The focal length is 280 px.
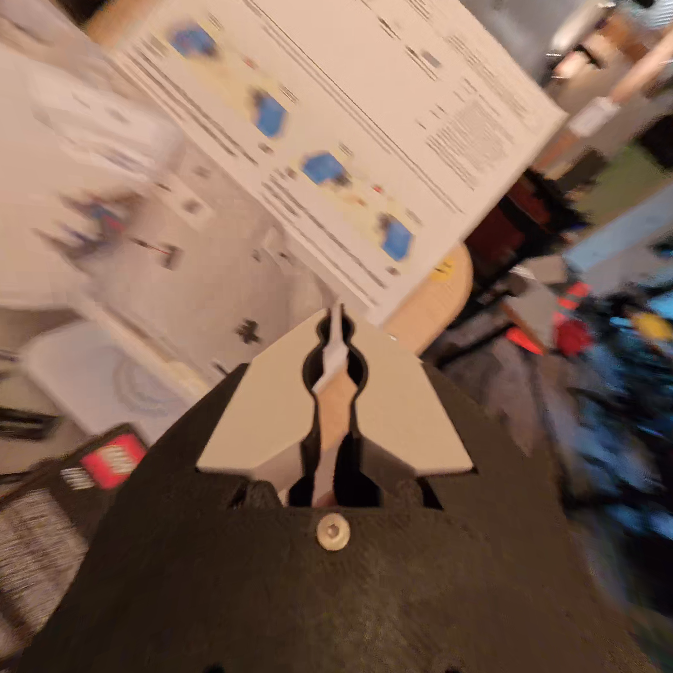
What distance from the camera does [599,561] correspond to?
1814mm

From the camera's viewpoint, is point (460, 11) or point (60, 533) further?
point (460, 11)

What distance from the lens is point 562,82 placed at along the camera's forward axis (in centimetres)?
499.8

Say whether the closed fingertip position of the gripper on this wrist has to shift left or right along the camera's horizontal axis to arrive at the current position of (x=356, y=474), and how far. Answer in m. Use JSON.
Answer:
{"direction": "right", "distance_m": 0.022}

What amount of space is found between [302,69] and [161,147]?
12.1 centimetres

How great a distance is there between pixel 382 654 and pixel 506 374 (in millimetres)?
2774

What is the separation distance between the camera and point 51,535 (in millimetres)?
127

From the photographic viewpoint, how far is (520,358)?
106.54 inches

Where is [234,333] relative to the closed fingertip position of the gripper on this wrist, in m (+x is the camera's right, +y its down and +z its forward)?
(-0.076, 0.013, 0.057)

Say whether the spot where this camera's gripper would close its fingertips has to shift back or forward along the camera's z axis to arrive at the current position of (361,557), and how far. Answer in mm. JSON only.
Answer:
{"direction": "back", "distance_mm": 106}

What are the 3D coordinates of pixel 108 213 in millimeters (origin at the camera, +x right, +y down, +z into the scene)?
(-161, -87, 200)

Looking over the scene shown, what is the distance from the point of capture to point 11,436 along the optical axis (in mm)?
264

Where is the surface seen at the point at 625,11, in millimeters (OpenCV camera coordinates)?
(4138, -4644, 4038)

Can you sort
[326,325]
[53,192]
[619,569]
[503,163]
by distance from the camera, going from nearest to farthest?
[326,325] < [53,192] < [503,163] < [619,569]

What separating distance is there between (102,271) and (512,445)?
258mm

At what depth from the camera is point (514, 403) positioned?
2.22 metres

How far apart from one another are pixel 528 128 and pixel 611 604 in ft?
8.84

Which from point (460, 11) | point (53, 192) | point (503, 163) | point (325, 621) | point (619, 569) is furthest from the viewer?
point (619, 569)

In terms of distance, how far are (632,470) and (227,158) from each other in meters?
4.12

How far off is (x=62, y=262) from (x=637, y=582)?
3.22m

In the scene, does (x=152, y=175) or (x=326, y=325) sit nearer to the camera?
(x=326, y=325)

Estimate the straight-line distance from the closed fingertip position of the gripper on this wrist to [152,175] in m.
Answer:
0.17

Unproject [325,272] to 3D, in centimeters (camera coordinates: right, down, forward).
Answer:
(-0.9, -4.8, 21.3)

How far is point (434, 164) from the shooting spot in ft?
0.74

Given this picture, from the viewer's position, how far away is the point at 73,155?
0.19m

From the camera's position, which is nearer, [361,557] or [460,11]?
[361,557]

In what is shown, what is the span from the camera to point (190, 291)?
0.21 m
